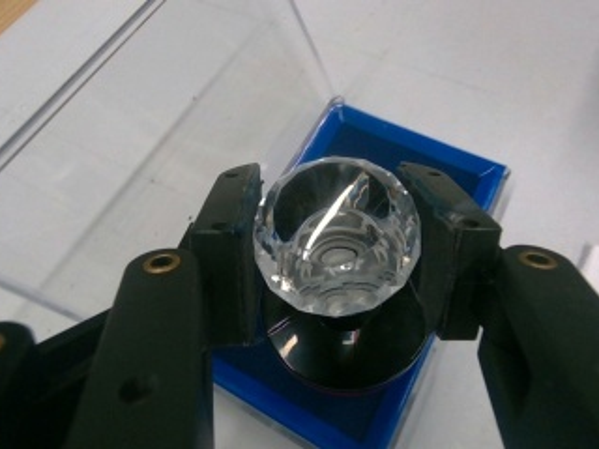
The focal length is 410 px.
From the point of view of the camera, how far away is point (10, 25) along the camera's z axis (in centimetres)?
26.2

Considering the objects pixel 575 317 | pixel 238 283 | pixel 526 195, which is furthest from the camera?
pixel 526 195

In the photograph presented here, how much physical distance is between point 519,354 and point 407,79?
0.585 feet

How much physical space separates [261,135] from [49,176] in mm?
110

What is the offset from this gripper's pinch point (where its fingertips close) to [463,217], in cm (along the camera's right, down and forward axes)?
(2.5, 0.3, -2.7)

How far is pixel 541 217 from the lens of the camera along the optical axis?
0.178 meters

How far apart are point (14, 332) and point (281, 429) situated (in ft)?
0.371

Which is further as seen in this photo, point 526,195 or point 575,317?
point 526,195

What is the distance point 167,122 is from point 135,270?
0.161m

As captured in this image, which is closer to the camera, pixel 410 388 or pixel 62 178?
pixel 410 388

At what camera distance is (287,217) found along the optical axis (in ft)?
0.280

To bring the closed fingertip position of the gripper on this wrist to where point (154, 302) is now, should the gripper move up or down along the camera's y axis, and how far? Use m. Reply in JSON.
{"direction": "down", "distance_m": 0.017}

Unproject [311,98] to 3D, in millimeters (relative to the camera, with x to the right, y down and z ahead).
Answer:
(7, -67, 216)

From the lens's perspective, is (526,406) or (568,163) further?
(568,163)

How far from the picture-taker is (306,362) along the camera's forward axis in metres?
0.103

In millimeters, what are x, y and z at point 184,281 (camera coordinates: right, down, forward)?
(-20, 10, 72)

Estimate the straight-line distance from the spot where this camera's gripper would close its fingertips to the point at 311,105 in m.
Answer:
0.122

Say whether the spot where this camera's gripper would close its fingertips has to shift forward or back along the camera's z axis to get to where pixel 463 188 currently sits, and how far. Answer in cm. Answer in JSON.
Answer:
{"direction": "forward", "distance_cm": 6.4}

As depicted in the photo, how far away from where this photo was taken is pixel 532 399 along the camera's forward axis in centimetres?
6.1

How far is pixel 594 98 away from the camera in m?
0.202

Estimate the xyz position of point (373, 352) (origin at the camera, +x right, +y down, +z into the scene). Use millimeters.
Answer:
(19, 33, 103)

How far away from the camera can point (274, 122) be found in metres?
0.212

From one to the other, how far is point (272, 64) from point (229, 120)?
0.144 feet

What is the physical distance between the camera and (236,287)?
8.3 cm

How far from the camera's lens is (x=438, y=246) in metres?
0.084

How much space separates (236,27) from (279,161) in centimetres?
10.1

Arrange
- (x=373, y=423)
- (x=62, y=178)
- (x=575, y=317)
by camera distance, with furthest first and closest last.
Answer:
1. (x=62, y=178)
2. (x=373, y=423)
3. (x=575, y=317)
